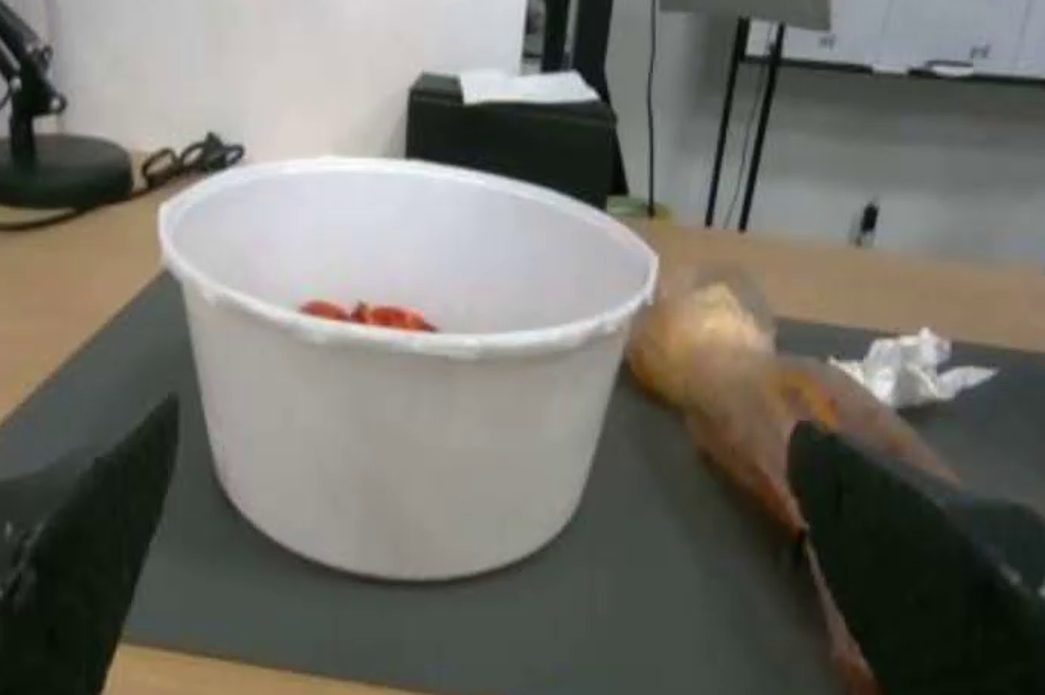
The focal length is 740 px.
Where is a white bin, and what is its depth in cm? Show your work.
Location: (391, 453)
Opposite edges: (189, 324), (603, 412)
Size in pixels = √((603 - 189)² + (412 - 324)²) = 423 px
Real size ≈ 16.7 cm
Distance from the camera = focal length · real size / size in pixels = 740 · 16.7 / 423 = 29.2 cm
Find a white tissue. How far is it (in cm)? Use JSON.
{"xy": [899, 374], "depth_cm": 44.9}
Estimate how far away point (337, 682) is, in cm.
26.2
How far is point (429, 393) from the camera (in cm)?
25.3
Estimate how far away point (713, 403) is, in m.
0.408
